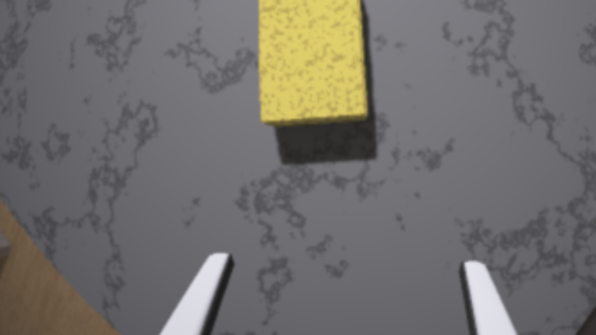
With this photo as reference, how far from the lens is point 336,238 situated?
0.265 metres

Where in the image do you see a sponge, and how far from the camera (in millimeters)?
[311,46], 230 millimeters

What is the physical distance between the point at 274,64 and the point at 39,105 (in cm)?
24.8

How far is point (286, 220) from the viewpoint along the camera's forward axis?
271 millimetres

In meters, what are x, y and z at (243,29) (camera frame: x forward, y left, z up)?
(0.272, 0.042, 0.100)

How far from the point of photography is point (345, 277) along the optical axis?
0.266 m

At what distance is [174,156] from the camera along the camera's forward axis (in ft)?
0.938

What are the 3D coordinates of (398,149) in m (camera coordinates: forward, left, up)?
(0.255, -0.067, 0.012)

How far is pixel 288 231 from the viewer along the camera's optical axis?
0.891ft

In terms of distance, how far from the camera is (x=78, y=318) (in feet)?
3.979

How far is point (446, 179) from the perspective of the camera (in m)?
0.249

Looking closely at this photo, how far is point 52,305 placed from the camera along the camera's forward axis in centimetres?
123.9
